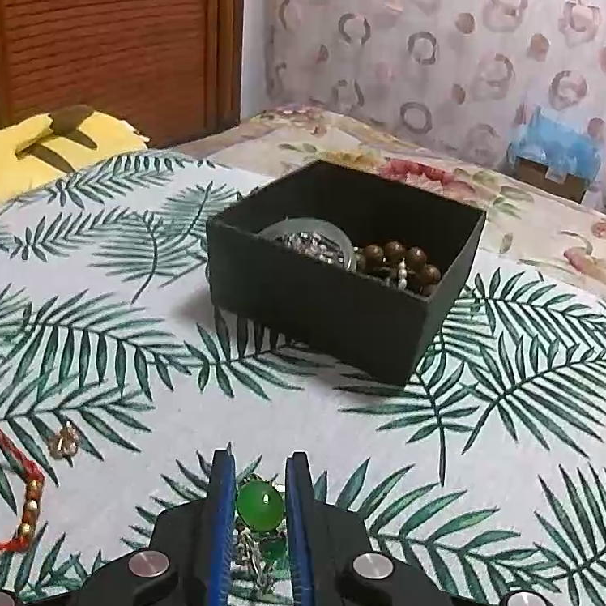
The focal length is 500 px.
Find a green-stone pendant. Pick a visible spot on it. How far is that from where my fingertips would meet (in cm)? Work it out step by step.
Where the fingertips would meet: at (264, 483), depth ≈ 12.9 cm
Green-stone pendant: at (260, 506), depth ≈ 11.5 cm
Ahead = object depth - fingertip depth = 11.5 - 12.9 = -1.4 cm
Right of the fingertips ≈ -0.1 cm
Down from the fingertips ≈ 0.2 cm
Distance = √(ahead² + right² + down²) = √((-1.4)² + (-0.1)² + 0.2²) = 1.4 cm
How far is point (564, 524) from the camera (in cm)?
18.4
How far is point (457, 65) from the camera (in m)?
1.708
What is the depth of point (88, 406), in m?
0.235
